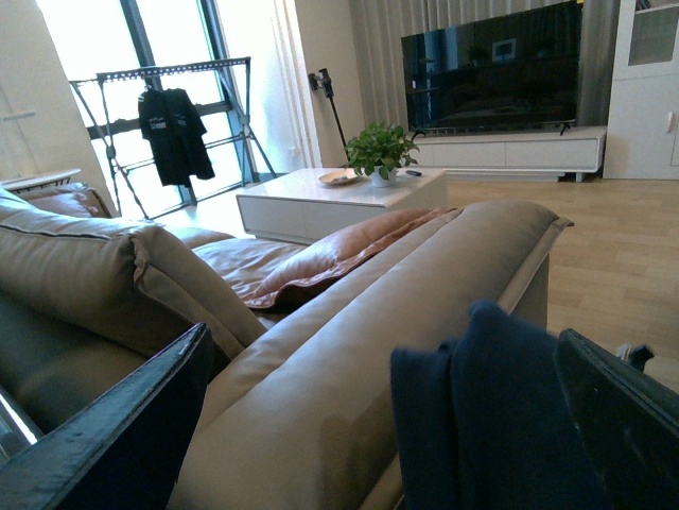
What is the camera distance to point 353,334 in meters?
0.555

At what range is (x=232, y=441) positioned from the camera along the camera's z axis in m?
0.419

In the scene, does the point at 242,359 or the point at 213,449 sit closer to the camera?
the point at 213,449

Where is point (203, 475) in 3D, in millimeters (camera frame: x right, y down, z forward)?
(-126, 198, 388)

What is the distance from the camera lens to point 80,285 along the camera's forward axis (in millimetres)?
591

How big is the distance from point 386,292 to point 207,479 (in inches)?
14.26

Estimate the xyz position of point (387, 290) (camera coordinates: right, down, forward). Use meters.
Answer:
(0.075, 0.045, 0.658)

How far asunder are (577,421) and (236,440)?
391 mm

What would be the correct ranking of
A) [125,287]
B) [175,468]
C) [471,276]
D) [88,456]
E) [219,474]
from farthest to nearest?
[471,276]
[125,287]
[219,474]
[175,468]
[88,456]

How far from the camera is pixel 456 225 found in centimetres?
89.1

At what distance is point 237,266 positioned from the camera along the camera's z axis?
5.148ft

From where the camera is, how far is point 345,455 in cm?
41.9

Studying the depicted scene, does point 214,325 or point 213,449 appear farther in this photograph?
point 214,325

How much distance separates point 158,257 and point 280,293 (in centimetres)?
51.0

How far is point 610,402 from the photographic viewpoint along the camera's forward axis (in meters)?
0.080

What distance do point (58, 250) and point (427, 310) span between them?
1.846ft

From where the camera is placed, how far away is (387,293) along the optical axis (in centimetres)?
64.6

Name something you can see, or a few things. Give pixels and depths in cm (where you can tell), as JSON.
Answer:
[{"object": "white coffee table", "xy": [329, 202]}, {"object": "clothes", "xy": [487, 424]}, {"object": "plant", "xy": [381, 150]}, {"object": "brown cushion", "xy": [341, 250], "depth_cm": 99.5}, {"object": "drying rack", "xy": [171, 70]}, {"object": "TV", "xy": [494, 64]}]
